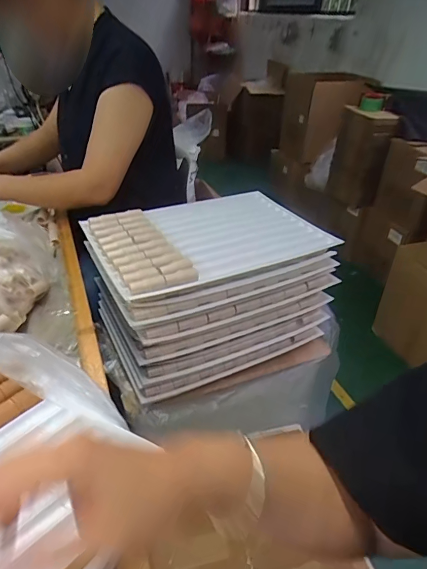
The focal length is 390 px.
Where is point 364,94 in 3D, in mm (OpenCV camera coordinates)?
(835, -1051, 2144)

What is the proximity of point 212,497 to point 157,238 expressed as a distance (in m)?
0.552

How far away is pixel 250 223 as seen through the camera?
84.7 centimetres

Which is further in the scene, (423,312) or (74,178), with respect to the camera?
(423,312)

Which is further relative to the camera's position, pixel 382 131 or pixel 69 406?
pixel 382 131

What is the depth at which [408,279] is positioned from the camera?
1.541 m

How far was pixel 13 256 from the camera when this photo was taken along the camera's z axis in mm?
714

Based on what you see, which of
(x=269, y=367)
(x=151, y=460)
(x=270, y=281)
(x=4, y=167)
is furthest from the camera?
(x=4, y=167)

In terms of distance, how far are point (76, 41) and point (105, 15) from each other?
0.236m

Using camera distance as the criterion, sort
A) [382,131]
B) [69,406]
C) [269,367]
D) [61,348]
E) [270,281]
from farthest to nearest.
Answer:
[382,131]
[269,367]
[270,281]
[61,348]
[69,406]

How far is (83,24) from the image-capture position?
0.990m

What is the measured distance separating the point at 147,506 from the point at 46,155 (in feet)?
3.830

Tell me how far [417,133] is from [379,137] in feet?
0.800

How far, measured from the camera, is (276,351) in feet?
2.876

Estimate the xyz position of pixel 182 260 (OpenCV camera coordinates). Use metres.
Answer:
(-0.053, -0.041, 0.671)

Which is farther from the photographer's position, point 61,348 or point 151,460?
point 61,348

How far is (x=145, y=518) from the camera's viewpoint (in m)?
0.224

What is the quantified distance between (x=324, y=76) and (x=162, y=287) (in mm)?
2332

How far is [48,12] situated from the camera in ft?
3.307

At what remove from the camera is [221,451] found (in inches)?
10.65

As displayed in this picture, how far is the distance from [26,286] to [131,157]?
16.09 inches

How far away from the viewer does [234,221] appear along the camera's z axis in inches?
33.27

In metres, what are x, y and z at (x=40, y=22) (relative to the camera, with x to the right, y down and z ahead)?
(-0.467, -0.706, 1.045)
